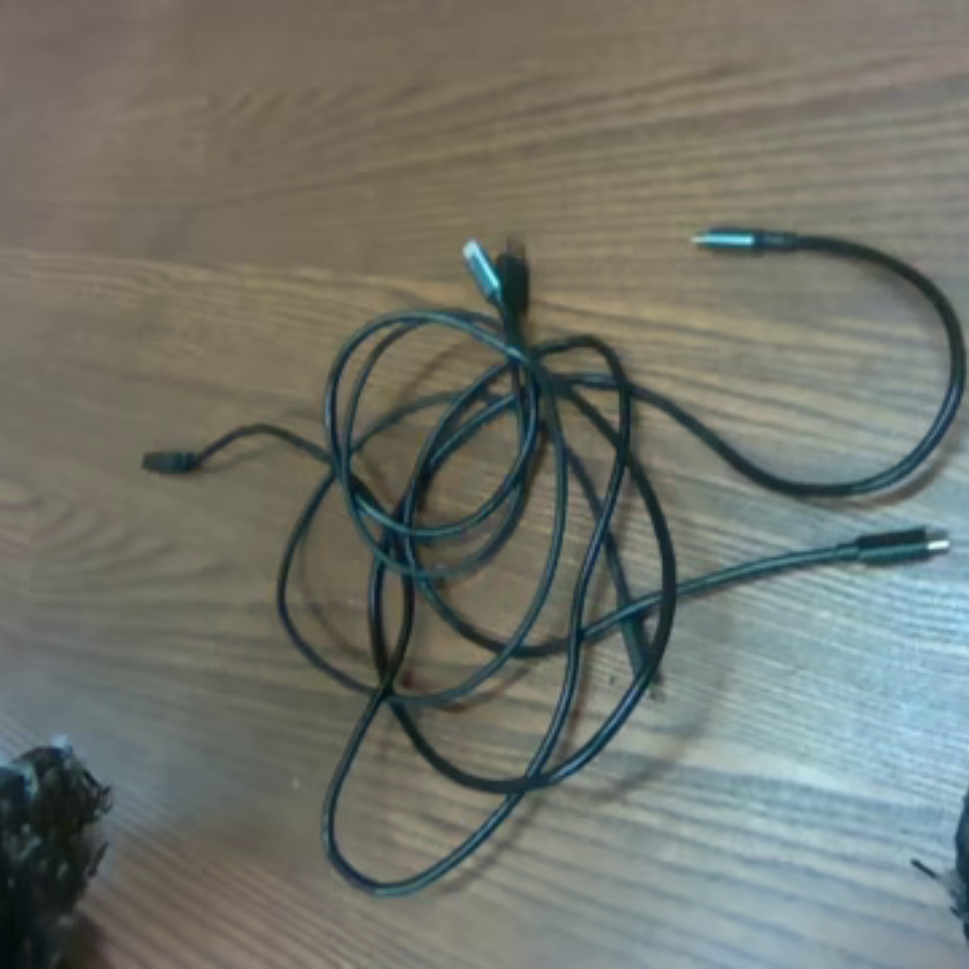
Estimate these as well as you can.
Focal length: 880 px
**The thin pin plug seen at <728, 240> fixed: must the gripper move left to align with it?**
No.

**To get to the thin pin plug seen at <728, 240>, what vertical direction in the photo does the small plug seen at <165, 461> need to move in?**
Up.

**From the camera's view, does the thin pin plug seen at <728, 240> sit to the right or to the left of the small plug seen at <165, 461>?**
Right.

